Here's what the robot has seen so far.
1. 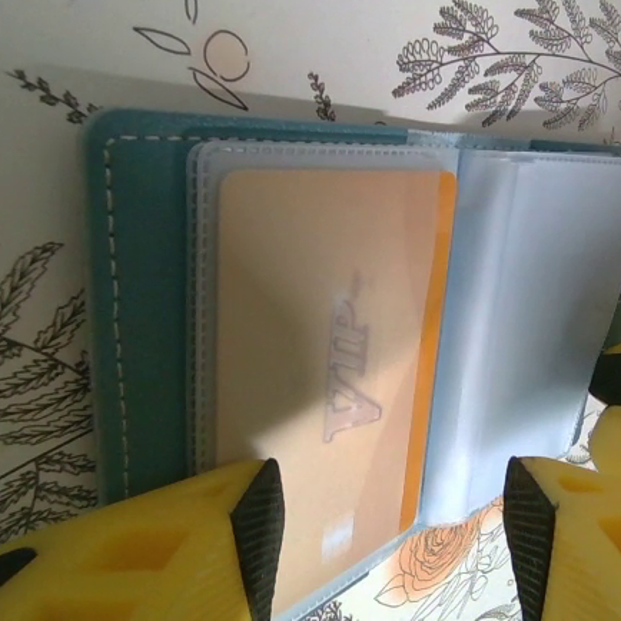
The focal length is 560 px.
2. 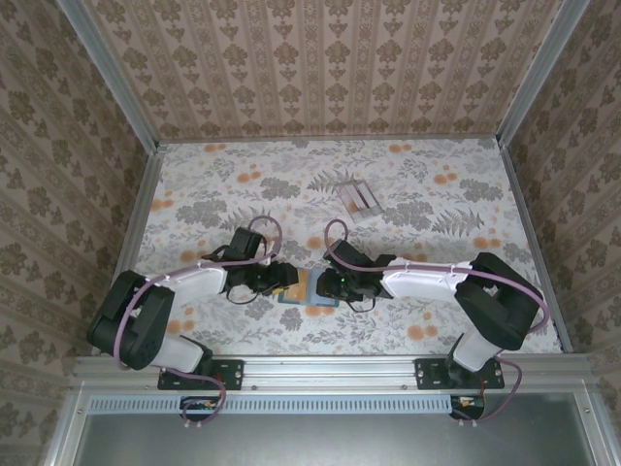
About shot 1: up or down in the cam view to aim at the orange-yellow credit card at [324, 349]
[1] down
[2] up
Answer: [2]
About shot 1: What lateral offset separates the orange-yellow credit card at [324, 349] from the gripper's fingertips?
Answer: 0.5 inches left
